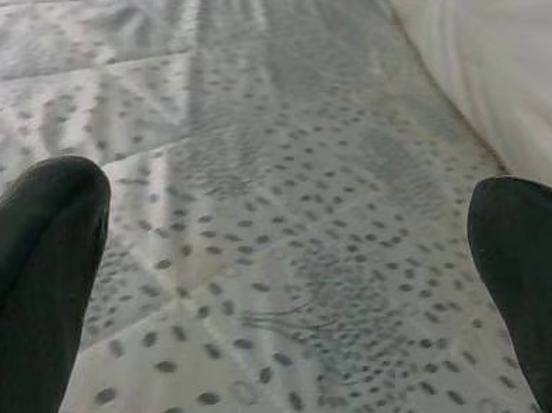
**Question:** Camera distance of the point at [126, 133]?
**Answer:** Approximately 0.370 meters.

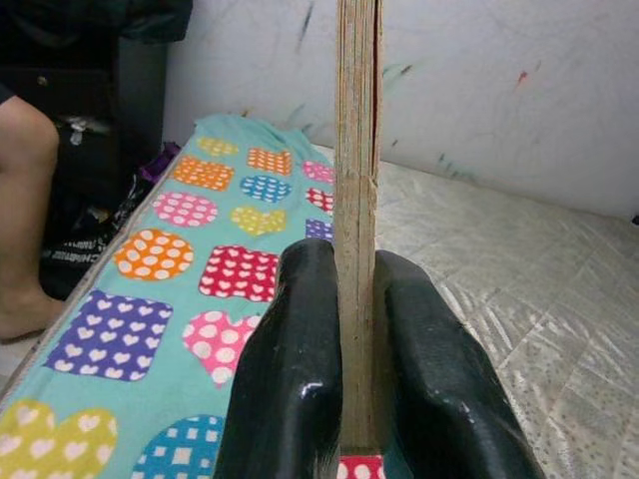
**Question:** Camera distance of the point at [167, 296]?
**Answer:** Approximately 0.621 meters.

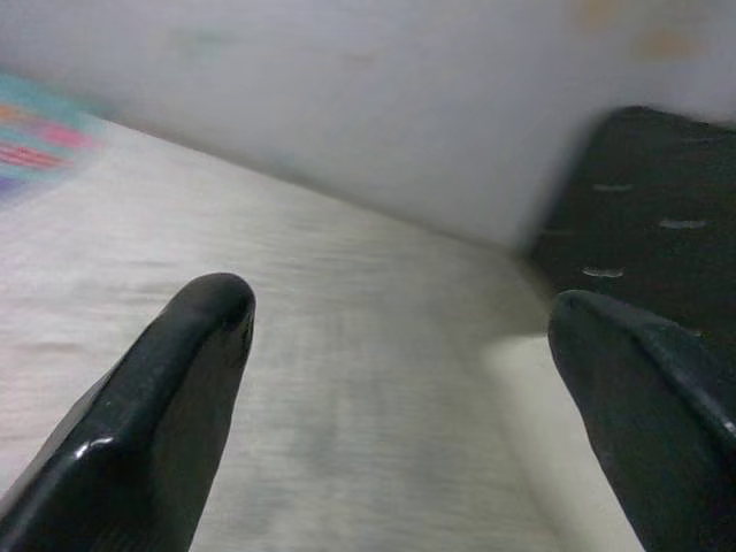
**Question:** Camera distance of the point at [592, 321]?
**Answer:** Approximately 0.087 meters.

